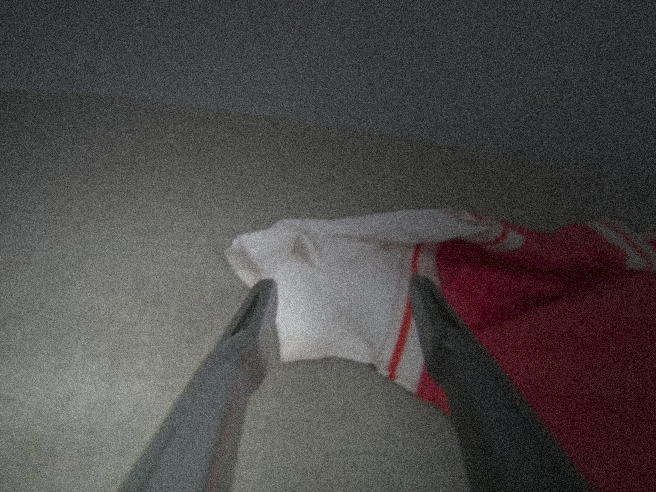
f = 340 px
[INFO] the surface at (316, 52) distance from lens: 14.3 inches
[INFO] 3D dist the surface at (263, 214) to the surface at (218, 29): 9.4 inches
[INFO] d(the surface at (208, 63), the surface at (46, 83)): 7.9 inches
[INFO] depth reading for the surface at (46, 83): 15.5 inches
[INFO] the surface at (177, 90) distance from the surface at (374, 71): 9.2 inches
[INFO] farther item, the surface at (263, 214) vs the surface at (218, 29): The surface at (218, 29)
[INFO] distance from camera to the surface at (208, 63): 14.8 inches
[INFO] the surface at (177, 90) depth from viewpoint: 15.7 inches
